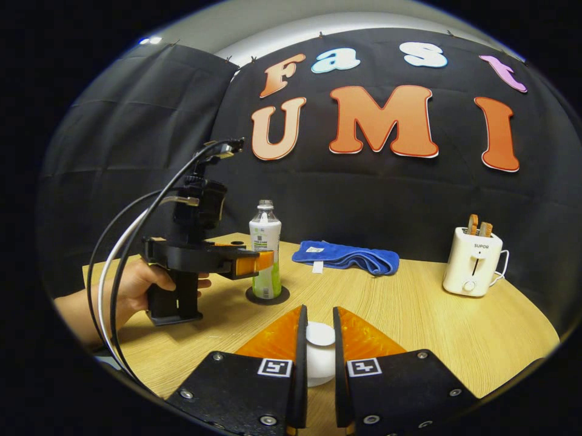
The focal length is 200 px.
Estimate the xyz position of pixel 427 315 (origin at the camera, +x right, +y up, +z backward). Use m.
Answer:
(0.245, -0.208, -0.243)

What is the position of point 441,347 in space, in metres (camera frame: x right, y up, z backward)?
(0.210, -0.220, -0.148)

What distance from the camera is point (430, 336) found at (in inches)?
7.20

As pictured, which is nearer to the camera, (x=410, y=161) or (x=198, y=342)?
(x=198, y=342)

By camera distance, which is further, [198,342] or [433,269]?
[433,269]

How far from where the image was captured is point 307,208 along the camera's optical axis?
69.1cm

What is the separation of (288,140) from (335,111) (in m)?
0.22

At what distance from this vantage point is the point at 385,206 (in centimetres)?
53.5

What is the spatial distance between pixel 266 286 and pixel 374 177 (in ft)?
1.51

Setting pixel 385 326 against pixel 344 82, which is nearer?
pixel 385 326

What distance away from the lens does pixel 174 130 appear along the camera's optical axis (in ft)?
2.86

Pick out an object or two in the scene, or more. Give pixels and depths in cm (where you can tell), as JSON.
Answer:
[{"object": "cream toaster", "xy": [471, 262], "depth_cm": 24.9}, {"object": "blue cloth", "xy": [346, 257], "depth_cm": 53.3}, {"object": "teacup lid", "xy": [319, 335]}]

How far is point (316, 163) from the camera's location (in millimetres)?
642

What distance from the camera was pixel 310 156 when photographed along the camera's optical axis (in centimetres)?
65.1

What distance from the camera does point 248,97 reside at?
33.85 inches

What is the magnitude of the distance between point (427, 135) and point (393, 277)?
1.569ft

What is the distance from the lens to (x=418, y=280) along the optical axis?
39.3 cm

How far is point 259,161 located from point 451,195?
73.5cm
